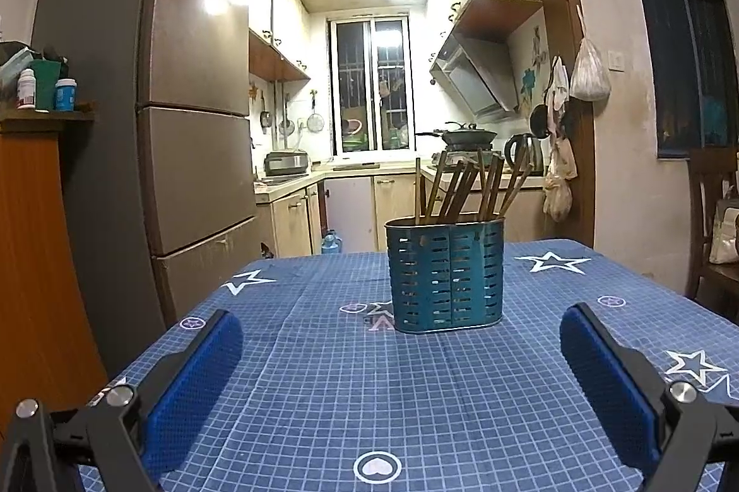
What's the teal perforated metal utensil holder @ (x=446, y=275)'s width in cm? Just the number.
14.4
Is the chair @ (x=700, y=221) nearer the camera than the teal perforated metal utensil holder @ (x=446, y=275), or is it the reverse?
teal perforated metal utensil holder
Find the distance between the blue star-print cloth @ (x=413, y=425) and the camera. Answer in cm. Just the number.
29.9
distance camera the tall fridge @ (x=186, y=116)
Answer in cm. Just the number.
86.4
